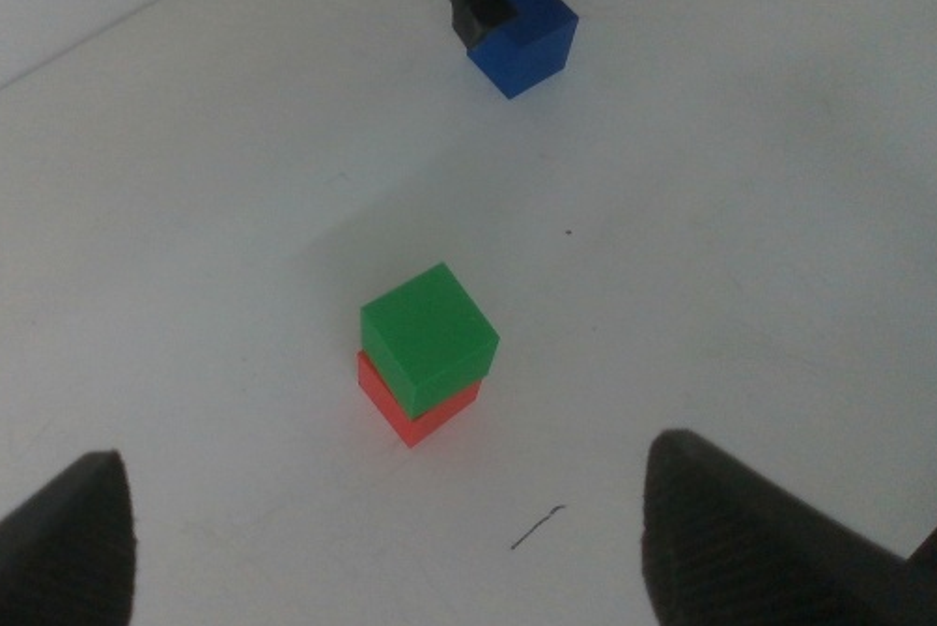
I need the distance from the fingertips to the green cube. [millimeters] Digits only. 279
